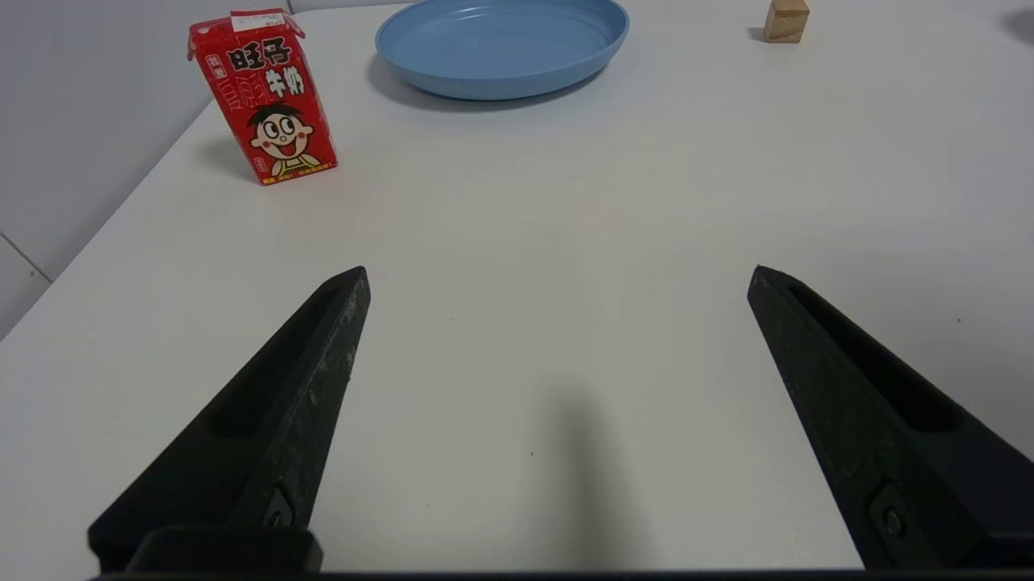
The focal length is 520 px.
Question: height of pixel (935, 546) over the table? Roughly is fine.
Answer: Its height is 99 mm.

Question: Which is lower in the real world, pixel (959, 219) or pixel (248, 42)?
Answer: Pixel (959, 219) is lower.

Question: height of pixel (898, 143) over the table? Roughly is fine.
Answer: Its height is 0 mm.

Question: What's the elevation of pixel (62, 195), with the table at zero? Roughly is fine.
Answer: Its height is 20 mm.

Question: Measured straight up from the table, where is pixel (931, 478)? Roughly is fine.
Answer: Its height is 105 mm.

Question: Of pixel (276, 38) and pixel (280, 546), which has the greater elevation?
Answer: Pixel (280, 546) is higher.

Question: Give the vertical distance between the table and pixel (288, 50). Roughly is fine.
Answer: Its height is 74 mm.

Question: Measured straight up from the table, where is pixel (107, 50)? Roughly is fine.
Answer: Its height is 65 mm.

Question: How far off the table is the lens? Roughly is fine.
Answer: It's 175 mm up.

